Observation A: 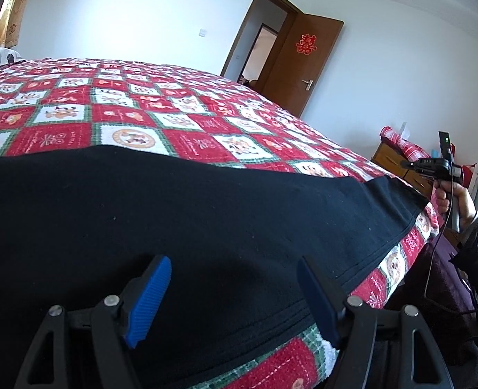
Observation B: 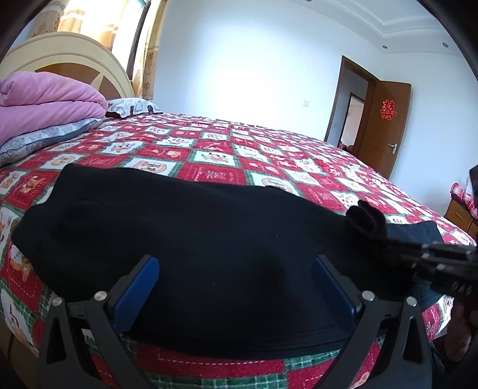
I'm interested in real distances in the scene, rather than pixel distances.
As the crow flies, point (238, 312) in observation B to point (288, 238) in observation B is 83 millimetres.
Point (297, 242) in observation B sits 152 millimetres from the camera.
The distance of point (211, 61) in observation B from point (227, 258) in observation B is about 2430 millimetres.
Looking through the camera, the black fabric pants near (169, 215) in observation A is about 132 millimetres away.
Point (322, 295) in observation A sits 77 millimetres from the camera.
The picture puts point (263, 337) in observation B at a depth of 86 millimetres.
